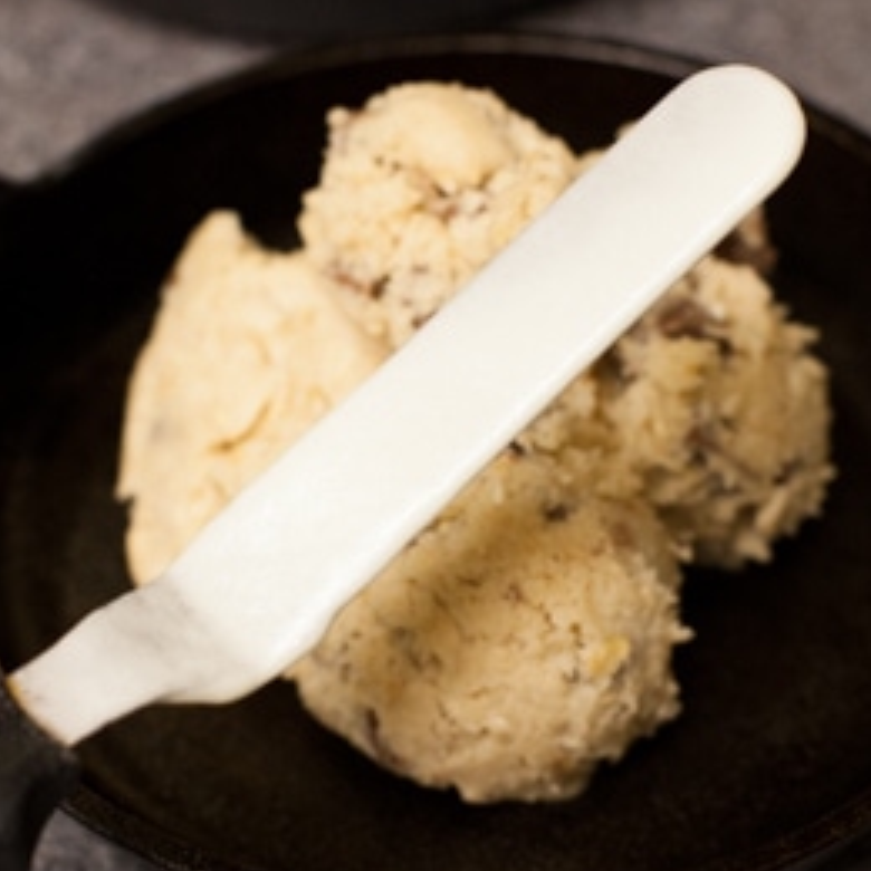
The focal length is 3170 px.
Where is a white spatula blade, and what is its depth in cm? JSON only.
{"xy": [427, 417], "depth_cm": 33.9}
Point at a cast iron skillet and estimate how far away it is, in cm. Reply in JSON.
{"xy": [778, 651], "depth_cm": 40.1}
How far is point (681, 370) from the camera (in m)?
0.386
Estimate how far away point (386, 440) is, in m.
0.338
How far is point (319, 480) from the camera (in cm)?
33.8
